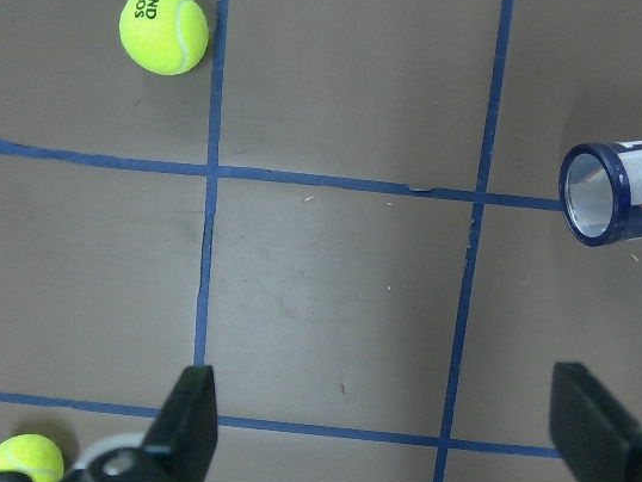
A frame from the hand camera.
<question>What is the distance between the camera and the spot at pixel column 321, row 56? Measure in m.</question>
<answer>Approximately 0.484 metres.</answer>
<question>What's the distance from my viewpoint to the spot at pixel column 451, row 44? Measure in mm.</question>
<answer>Approximately 477 millimetres.</answer>
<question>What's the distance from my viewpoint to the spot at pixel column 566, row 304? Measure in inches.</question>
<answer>Approximately 20.1 inches.</answer>
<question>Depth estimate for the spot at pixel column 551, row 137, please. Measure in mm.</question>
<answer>Approximately 486 millimetres.</answer>
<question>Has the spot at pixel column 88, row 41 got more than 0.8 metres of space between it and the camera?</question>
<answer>No.</answer>
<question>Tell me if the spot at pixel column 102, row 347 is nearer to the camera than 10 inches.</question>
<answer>No.</answer>
